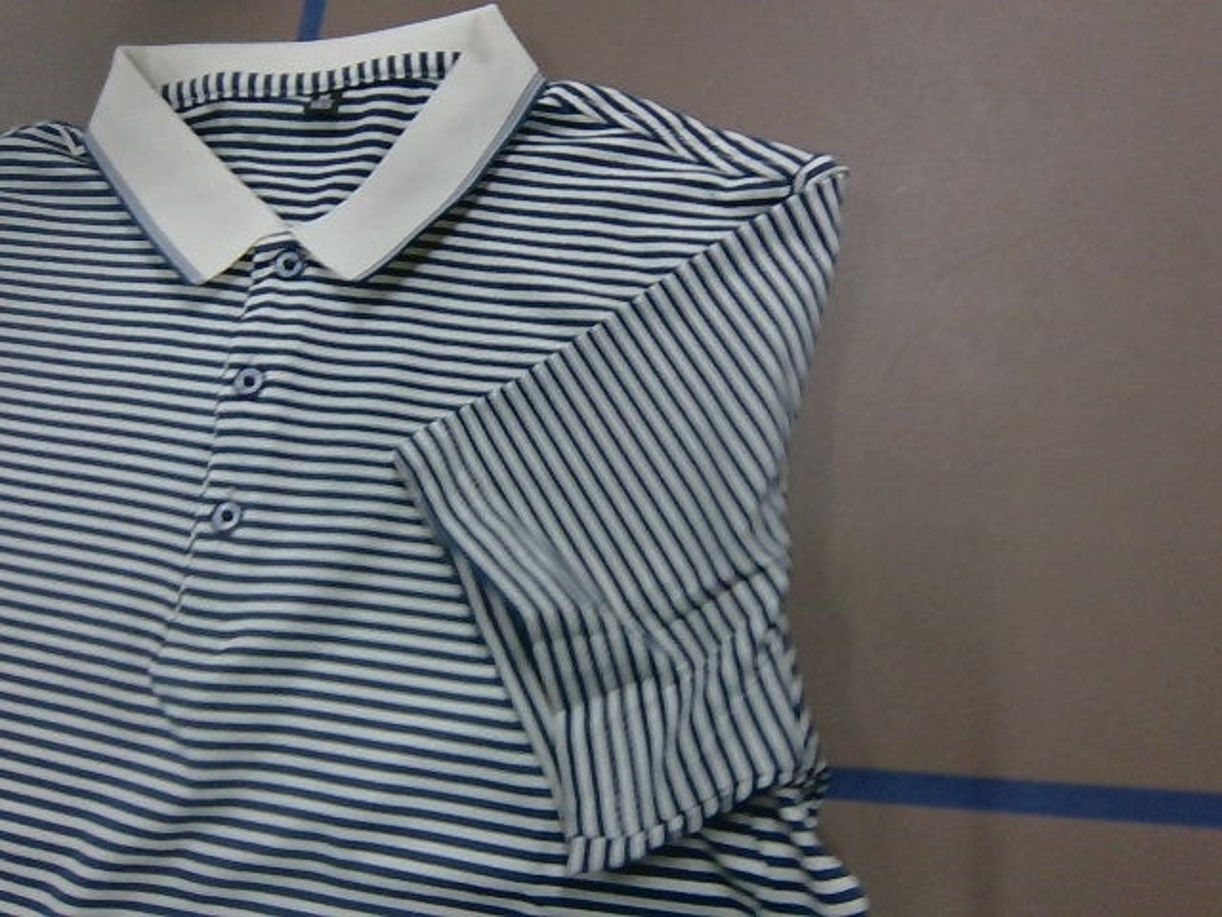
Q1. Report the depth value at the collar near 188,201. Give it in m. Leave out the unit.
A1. 0.355

